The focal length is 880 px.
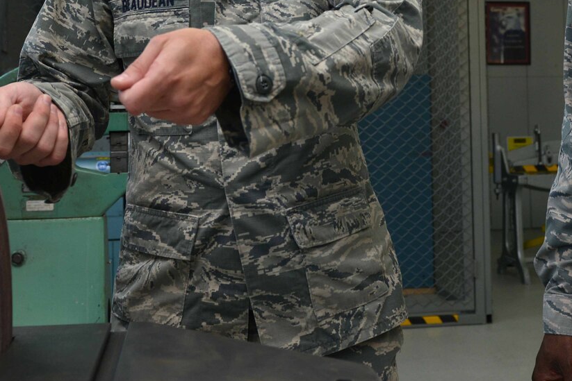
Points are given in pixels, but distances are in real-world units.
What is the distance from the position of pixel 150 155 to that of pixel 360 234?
34cm

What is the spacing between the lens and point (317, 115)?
0.87 meters

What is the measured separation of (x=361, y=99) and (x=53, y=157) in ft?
1.39

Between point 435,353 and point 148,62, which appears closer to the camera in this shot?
point 148,62

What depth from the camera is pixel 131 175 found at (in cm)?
141

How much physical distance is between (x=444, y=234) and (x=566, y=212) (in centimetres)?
367

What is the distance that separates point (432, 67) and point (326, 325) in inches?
151

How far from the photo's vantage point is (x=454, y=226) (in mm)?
4872

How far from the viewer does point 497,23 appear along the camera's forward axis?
7705 millimetres

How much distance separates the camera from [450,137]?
15.9 ft

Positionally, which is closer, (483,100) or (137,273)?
(137,273)

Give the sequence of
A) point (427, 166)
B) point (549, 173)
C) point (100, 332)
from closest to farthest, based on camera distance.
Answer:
point (100, 332)
point (427, 166)
point (549, 173)

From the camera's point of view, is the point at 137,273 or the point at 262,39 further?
the point at 137,273

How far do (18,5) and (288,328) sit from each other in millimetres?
5240

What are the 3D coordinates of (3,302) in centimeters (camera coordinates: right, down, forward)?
(-28, 11, 91)

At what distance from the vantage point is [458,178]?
4.73 m

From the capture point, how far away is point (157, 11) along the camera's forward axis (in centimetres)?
135

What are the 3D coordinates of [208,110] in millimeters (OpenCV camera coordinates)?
(-70, -74, 818)

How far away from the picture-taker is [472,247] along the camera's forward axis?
4.73 meters

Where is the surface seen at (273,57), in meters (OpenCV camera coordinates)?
(-0.01, -0.12, 0.82)

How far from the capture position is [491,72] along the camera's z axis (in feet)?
25.6

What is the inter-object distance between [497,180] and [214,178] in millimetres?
5664

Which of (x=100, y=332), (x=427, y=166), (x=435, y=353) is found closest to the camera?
(x=100, y=332)
